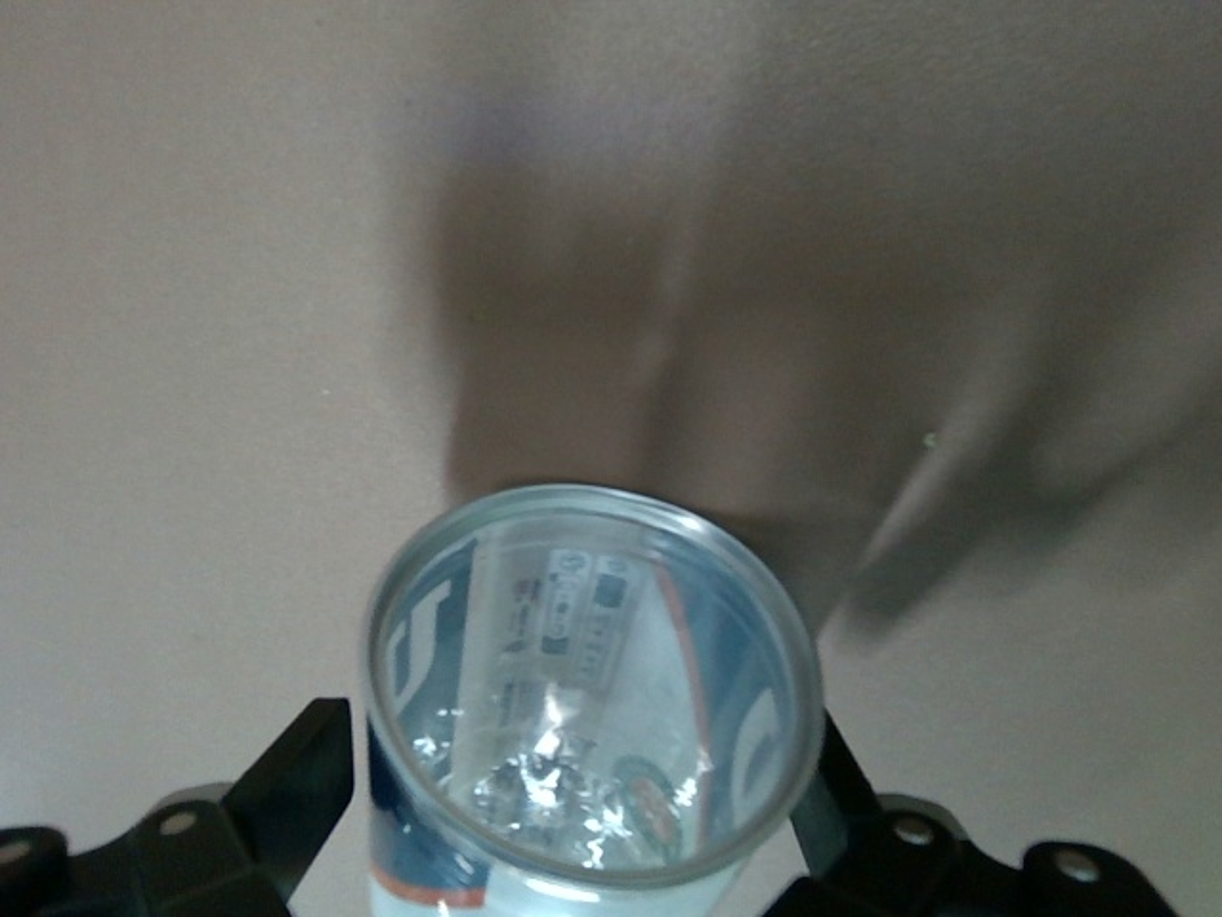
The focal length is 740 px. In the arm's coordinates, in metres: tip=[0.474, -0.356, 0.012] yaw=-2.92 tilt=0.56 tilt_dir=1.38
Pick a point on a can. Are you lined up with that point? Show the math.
Can: pixel (592, 669)
Going straight down, the gripper lands at: (570, 746)
Error right in the image ≈ 0.005 m
Error up in the image ≈ 0.022 m
Image right, in the arm's axes = (cos(yaw), sin(yaw)) = (cos(-2.92), sin(-2.92)) = (-0.976, -0.220)
Image up, in the arm's axes = (-sin(yaw), cos(yaw)) = (0.220, -0.976)
Move = error right × image right + error up × image up = 0.005 × (-0.976, -0.220) + 0.022 × (0.220, -0.976) = (0.000, -0.023) m
Target = tip + move = (0.474, -0.356) + (0.000, -0.023) = (0.474, -0.379) m
Distance to move = √(0.000² + (-0.023)²) = 0.023 m
Lined up (within 0.02 m)? 0.023 ≥ 0.02, so no
